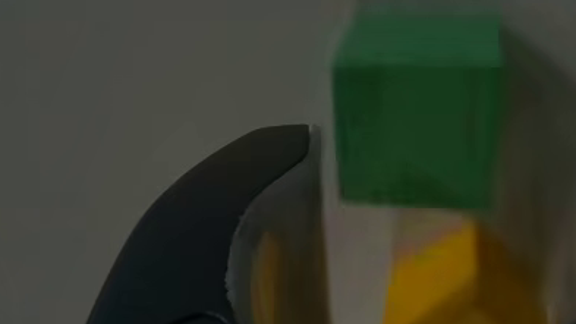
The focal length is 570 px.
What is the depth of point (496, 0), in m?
0.15
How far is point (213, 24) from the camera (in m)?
0.18
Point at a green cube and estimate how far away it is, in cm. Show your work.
Pixel: (416, 78)
Endpoints: (334, 110), (499, 113)
Size in pixels = sqrt((499 - 334)^2 + (113 - 110)^2) = 165 px
Actual size: about 3.5 cm
Depth = focal length * actual size / size in pixels = 570 * 3.5 / 165 = 12.1 cm
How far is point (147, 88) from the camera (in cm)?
19.4
